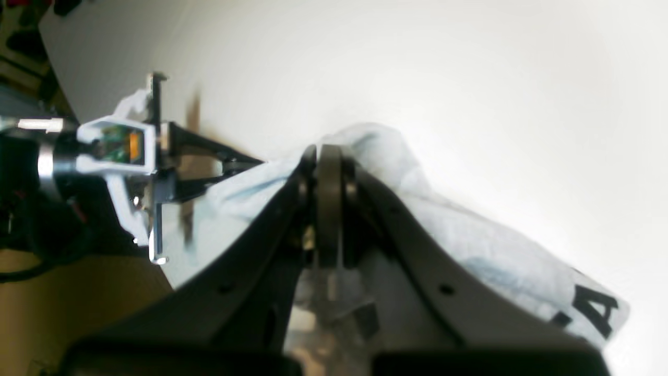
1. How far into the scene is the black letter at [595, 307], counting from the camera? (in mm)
roughly 169 mm
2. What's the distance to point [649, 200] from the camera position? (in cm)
roughly 17.8 cm
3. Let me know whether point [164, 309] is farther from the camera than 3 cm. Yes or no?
yes
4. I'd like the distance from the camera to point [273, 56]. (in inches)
roughly 13.3 in
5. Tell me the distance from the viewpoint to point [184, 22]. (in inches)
roughly 17.0 in
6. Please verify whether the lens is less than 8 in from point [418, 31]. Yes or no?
no
